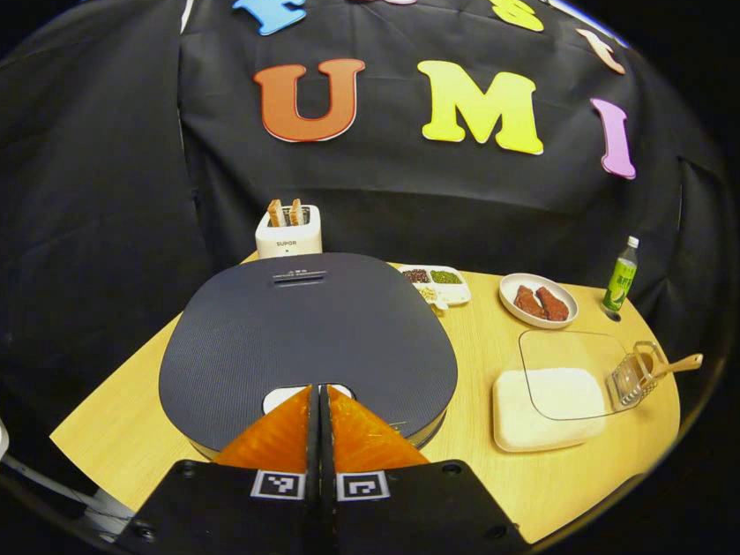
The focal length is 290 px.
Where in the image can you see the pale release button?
(280, 397)

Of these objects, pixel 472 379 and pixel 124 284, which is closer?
pixel 472 379

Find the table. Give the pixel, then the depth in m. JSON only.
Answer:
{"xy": [121, 426], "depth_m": 0.211}

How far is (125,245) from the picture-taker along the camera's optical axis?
589 mm

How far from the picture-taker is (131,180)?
0.539 metres

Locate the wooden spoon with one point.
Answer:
(676, 366)

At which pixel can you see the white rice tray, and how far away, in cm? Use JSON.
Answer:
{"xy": [544, 408], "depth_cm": 27.2}

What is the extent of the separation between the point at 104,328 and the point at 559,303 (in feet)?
4.099

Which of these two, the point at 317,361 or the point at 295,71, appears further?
the point at 295,71

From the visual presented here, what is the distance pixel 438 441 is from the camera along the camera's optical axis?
273mm

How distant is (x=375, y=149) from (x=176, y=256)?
708 millimetres

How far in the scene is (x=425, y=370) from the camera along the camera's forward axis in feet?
0.554

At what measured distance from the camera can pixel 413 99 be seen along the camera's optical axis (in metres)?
0.571

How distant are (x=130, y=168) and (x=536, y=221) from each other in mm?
1156

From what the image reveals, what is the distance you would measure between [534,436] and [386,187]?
67.9 centimetres

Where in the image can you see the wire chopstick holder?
(632,378)

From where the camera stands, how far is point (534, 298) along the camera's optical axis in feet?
1.803

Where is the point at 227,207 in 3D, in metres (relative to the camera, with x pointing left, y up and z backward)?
(0.446, 0.255, -0.785)

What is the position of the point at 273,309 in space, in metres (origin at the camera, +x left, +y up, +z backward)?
(0.075, -0.028, -0.210)

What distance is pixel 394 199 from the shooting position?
71.6 centimetres

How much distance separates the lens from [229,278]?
0.800 ft

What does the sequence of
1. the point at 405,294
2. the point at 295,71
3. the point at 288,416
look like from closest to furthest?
the point at 288,416
the point at 405,294
the point at 295,71
